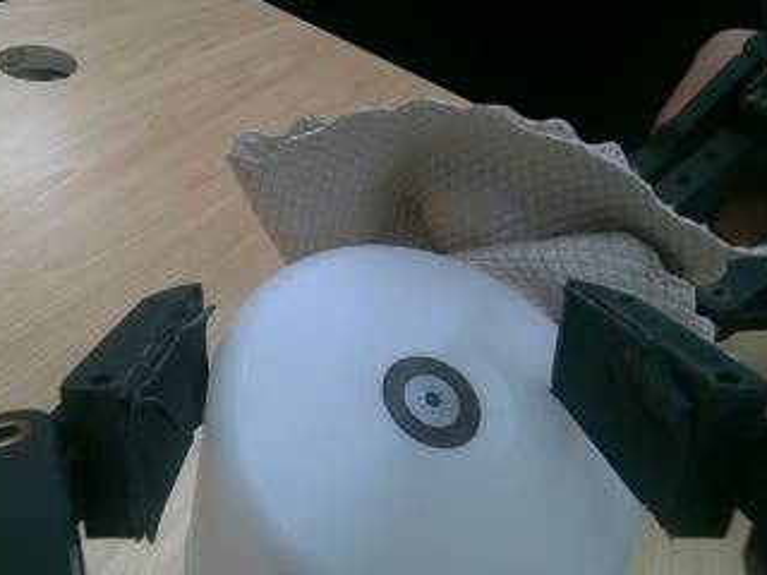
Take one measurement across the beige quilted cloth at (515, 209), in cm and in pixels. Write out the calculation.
Real size: about 12.3 cm
Endpoints: (230, 146), (733, 258)
Size in the image = sqrt((733 - 230)^2 + (258 - 146)^2) = 515 px
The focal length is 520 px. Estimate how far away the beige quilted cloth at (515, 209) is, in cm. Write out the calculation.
Depth = focal length * real size / size in the image = 520 * 12.3 / 515 = 12.4 cm
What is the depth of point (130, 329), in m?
0.079
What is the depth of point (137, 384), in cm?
6.8
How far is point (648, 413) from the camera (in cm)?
7.0
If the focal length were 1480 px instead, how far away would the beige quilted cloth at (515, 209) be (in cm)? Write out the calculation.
Depth = focal length * real size / size in the image = 1480 * 12.3 / 515 = 35.3 cm
